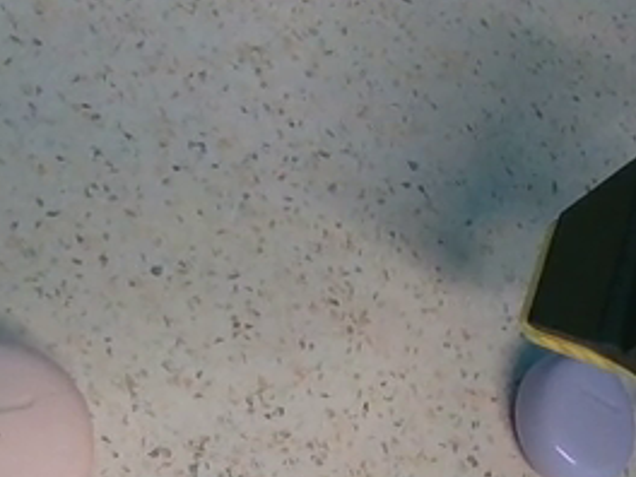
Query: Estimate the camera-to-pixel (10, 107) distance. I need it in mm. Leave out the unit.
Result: 264
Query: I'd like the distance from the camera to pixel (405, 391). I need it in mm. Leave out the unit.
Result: 301
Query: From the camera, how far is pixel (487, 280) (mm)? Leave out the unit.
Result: 338
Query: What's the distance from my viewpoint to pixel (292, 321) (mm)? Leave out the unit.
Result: 287
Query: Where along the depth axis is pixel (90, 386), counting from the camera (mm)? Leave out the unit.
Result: 247
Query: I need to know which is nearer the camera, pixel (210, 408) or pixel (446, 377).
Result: pixel (210, 408)
